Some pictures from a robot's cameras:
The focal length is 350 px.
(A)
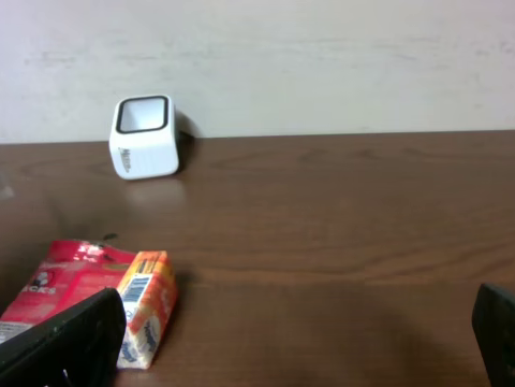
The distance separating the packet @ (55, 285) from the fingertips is 273 mm.
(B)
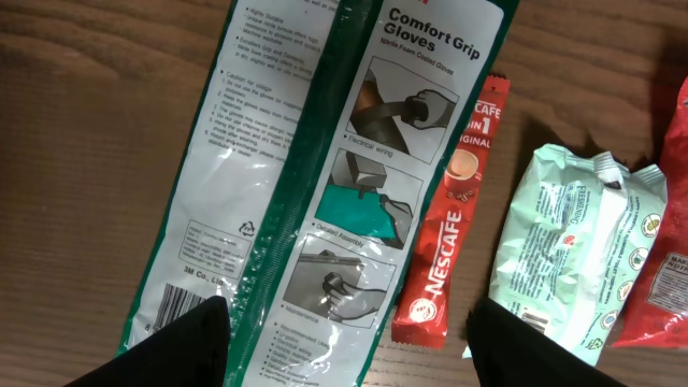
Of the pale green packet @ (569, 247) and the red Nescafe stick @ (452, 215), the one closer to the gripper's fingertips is the red Nescafe stick.
